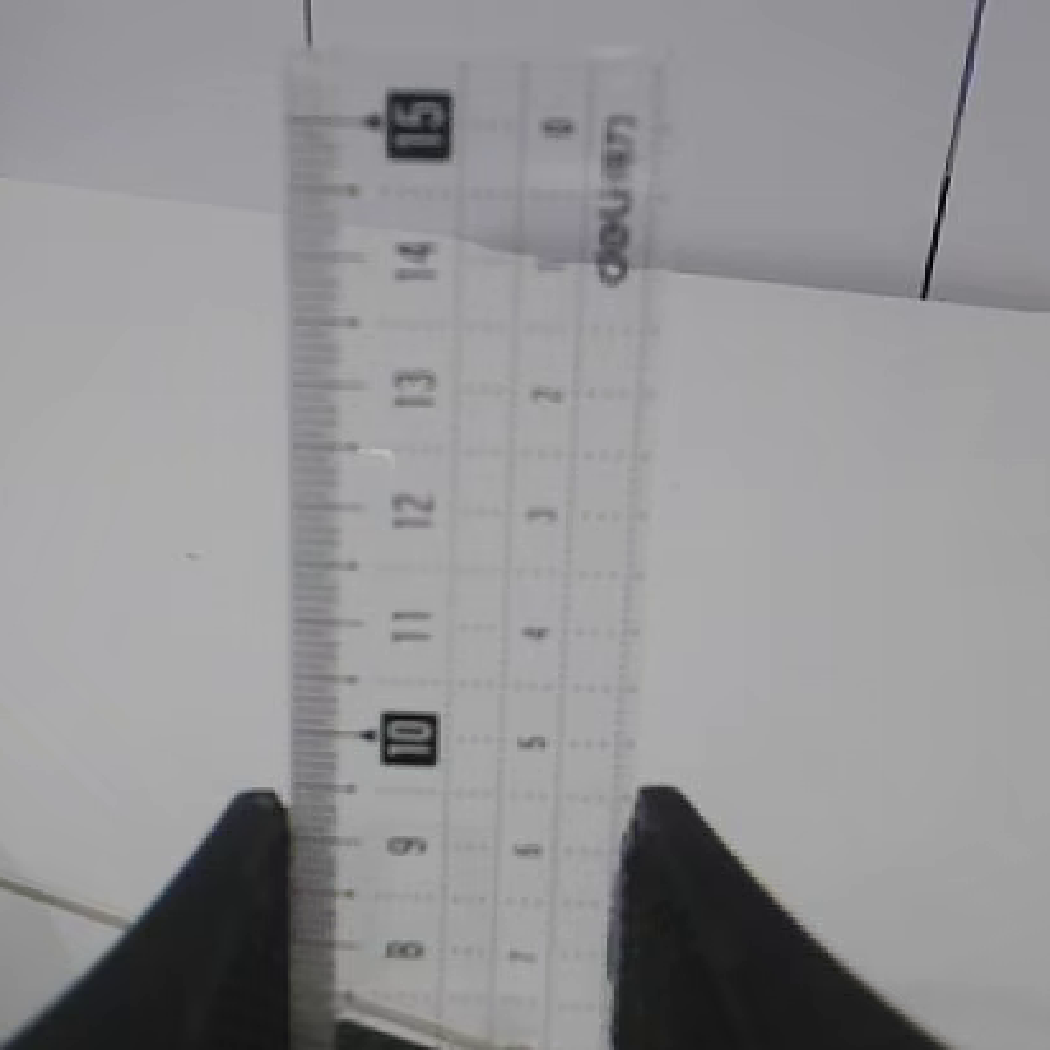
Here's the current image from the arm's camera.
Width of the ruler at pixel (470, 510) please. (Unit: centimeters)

The estimated width of the ruler at pixel (470, 510) is 3.1 centimeters.

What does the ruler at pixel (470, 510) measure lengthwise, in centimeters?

From one end to the other, the ruler at pixel (470, 510) is roughly 8.8 centimeters.

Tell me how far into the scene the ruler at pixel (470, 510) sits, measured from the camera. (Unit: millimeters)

The ruler at pixel (470, 510) appears at a camera distance of 109 millimeters.

